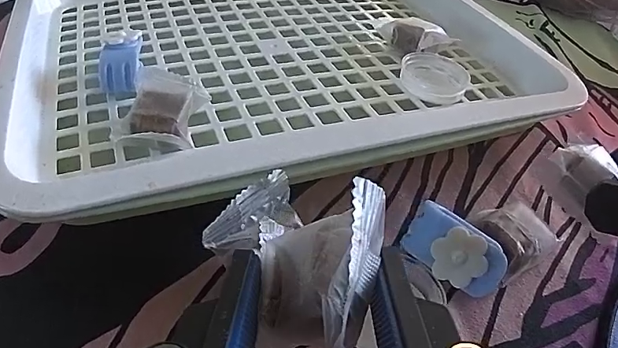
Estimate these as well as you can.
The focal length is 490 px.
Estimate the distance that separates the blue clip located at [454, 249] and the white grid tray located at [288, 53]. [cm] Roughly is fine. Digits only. 17
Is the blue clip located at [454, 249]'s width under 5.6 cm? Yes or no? yes
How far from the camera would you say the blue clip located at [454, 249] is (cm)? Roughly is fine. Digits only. 17
